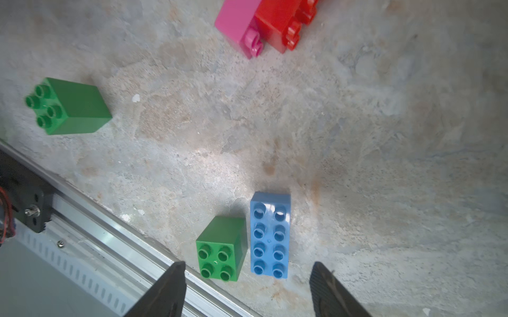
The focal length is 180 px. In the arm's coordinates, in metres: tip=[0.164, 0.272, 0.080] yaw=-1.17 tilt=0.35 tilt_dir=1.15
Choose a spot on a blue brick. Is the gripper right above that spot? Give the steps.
Blue brick: at (270, 236)
Spot straight below the gripper: (263, 222)
Error right in the picture ≈ 0.006 m
Error up in the picture ≈ -0.011 m
Picture right, in the arm's axes = (cos(yaw), sin(yaw)) = (cos(-1.17), sin(-1.17)) = (0.390, -0.921)
Picture up, in the arm's axes = (-sin(yaw), cos(yaw)) = (0.921, 0.390)
Move = error right × picture right + error up × picture up = 0.006 × (0.390, -0.921) + (-0.011) × (0.921, 0.390) = (-0.008, -0.010) m
New position = tip + move = (0.164, 0.272) + (-0.008, -0.010) = (0.156, 0.262) m
Length of the move = √((-0.008)² + (-0.010)²) = 0.013 m
Lined up (within 0.02 m)? 0.013 < 0.02, so yes
